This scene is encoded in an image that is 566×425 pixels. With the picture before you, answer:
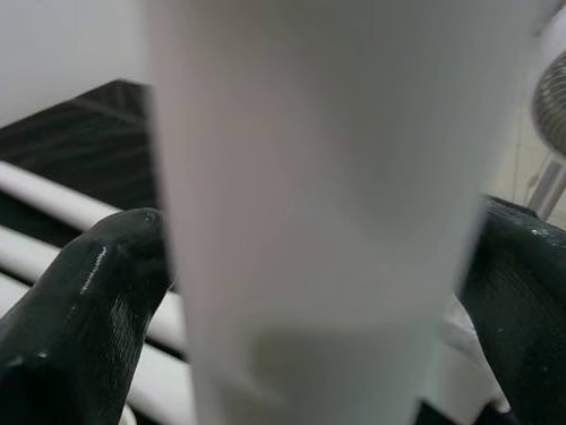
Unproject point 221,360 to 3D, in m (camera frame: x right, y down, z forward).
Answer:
(-0.010, 0.023, 0.073)

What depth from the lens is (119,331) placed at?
0.229ft

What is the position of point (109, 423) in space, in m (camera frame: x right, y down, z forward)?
(-0.026, 0.031, 0.069)

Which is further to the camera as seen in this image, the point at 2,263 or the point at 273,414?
the point at 2,263

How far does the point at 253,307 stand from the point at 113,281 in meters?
0.02

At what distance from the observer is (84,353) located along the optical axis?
2.39 inches

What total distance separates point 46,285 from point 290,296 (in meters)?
0.03

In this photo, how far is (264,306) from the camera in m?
0.06

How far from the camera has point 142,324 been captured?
7.8cm

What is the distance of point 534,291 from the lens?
0.229 ft

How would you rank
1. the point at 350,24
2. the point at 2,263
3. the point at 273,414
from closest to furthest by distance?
1. the point at 350,24
2. the point at 273,414
3. the point at 2,263

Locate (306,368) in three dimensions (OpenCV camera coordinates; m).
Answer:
(0.003, 0.022, 0.067)

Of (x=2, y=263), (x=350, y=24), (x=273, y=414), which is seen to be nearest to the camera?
(x=350, y=24)

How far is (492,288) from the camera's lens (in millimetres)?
78

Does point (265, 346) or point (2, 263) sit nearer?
point (265, 346)

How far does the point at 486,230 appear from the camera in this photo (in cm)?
8.1

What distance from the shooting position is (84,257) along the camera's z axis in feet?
0.22

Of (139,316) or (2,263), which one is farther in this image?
(2,263)

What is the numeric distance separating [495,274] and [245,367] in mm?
44

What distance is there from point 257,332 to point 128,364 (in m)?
0.02

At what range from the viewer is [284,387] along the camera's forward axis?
0.07 m
